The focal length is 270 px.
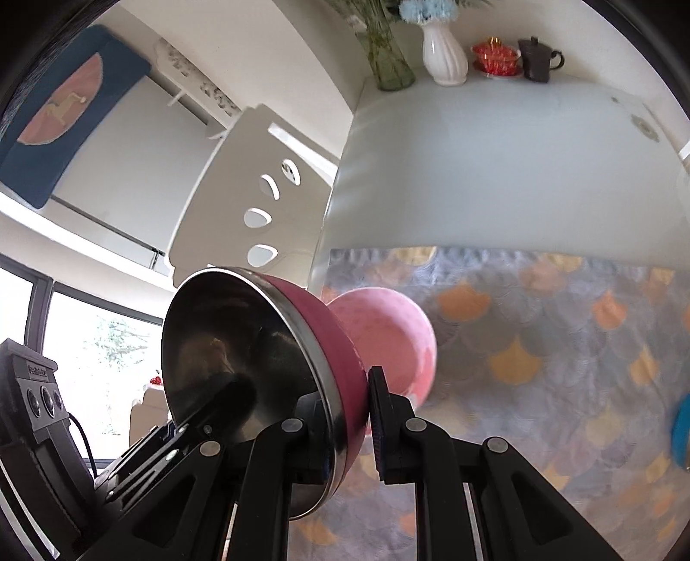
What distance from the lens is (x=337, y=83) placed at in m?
0.38

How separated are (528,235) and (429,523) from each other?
0.32 metres

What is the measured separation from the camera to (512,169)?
0.938ft

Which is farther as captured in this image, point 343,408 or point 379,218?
point 379,218

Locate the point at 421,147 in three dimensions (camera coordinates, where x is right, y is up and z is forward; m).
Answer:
(0.117, 0.242, 0.355)

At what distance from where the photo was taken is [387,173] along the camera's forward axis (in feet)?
1.20

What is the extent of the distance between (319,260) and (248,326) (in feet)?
0.78

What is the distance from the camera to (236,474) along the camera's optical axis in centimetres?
6.2

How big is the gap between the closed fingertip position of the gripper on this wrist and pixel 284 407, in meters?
0.05

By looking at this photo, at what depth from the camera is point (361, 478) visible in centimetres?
24.4

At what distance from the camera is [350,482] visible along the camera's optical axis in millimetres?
246

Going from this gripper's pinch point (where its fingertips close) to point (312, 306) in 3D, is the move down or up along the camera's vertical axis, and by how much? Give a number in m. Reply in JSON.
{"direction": "up", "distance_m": 0.035}

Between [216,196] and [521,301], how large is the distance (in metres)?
0.39

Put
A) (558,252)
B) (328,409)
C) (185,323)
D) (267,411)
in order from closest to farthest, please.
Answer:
(328,409)
(185,323)
(267,411)
(558,252)

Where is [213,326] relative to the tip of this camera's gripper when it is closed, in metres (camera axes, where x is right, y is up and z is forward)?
(-0.075, 0.023, 0.006)

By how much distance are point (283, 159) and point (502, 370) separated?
44.0 cm

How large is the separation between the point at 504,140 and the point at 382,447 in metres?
0.43

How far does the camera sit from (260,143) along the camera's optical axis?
1.169 feet

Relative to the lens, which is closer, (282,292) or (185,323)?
(282,292)

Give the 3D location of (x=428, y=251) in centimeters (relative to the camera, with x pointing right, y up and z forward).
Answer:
(9.4, 5.9, 29.6)

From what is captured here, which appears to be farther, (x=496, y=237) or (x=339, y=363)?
(x=496, y=237)

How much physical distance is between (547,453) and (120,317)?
147.7 centimetres

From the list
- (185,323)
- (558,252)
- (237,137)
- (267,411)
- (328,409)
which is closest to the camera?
(328,409)

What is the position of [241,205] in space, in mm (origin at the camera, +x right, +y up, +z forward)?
(-154, 140, 348)

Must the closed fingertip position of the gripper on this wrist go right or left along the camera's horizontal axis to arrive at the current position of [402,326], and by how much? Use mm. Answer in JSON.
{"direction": "right", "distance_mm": 51}

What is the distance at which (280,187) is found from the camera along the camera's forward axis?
0.40 metres

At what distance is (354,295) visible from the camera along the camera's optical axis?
260 mm
